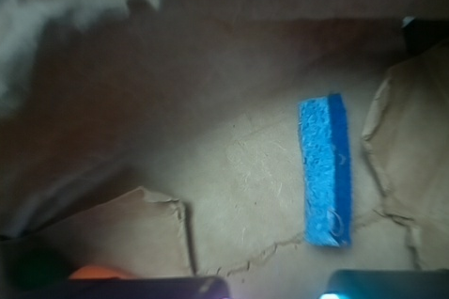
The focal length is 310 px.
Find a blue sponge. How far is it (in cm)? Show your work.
Position in the image: (323, 123)
Edge pixels: (322, 96), (329, 246)
Size in the image = √((329 − 322)² + (246 − 96)²) = 150 px
Physical size ≈ 6.5 cm
Distance from the camera = focal length × physical size / size in the image = 310 × 6.5 / 150 = 13.4 cm
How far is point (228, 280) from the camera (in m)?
0.16
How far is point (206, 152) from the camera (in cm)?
16.6
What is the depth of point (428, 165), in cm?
15.1
